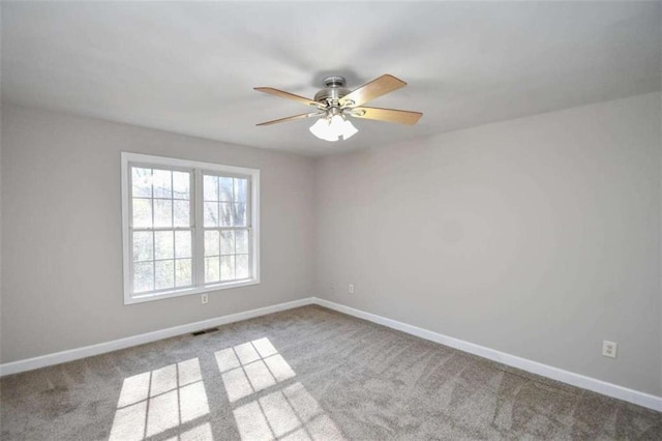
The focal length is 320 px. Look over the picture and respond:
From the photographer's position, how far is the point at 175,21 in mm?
1567

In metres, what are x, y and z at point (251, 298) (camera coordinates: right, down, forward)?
(-1.10, 1.08, 4.41)

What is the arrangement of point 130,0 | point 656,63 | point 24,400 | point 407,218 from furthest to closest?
point 407,218
point 24,400
point 656,63
point 130,0

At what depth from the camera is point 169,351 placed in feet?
10.8

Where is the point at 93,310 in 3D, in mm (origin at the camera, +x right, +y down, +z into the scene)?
(-2379, 897, 3182)

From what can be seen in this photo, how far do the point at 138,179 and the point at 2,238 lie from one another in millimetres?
1201

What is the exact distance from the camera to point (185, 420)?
2.19 metres

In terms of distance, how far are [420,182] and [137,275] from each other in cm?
339

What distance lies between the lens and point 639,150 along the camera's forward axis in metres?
2.41

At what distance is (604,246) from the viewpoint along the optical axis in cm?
258

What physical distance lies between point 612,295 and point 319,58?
2.89m

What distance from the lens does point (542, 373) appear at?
2.86 metres

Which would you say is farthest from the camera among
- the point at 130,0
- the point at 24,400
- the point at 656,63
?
the point at 24,400

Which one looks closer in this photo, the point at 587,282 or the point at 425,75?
the point at 425,75

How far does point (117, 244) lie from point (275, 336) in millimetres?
1969

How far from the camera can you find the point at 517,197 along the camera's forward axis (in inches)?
119

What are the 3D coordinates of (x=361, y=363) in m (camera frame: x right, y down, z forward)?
(0.29, 1.38, 3.05)

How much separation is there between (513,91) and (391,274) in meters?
2.46

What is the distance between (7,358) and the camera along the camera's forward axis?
278cm

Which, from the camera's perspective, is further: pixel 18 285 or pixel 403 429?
pixel 18 285

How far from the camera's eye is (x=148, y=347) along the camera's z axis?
3.37 meters

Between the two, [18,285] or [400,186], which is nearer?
[18,285]

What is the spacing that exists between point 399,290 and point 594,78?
2768 millimetres
